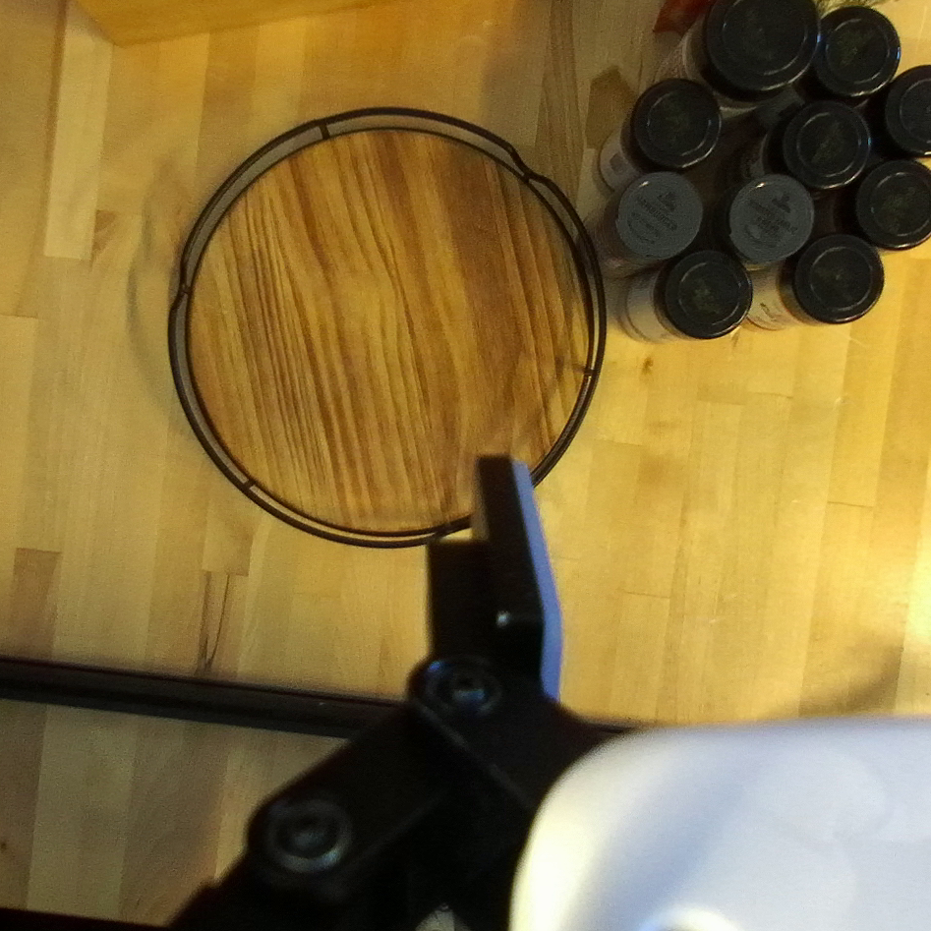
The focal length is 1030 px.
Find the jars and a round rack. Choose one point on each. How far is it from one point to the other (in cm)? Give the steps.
Jars: pixel (821, 143), depth ≈ 49.5 cm
Round rack: pixel (373, 332), depth ≈ 58.6 cm
Difference in the image plane ≈ 23.2 cm
Depth difference = 58.6 − 49.5 = 9.1 cm
Straight-line distance = √(difference in the image plane² + depth difference²) = √(23.2² + 9.1²) = 24.9 cm
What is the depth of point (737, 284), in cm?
49.8
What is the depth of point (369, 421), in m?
0.589
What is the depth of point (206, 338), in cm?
58.9
